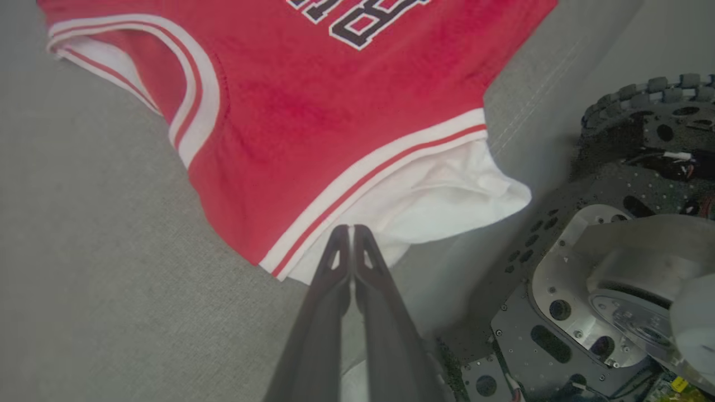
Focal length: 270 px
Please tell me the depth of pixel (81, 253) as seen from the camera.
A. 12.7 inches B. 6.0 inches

B

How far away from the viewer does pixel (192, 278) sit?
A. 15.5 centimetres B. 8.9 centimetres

A

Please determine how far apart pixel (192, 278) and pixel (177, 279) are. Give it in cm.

0.9 centimetres

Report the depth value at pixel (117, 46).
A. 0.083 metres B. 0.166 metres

B

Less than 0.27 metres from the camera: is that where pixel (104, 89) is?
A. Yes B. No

A

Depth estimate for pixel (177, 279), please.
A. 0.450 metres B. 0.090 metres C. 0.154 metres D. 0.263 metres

C

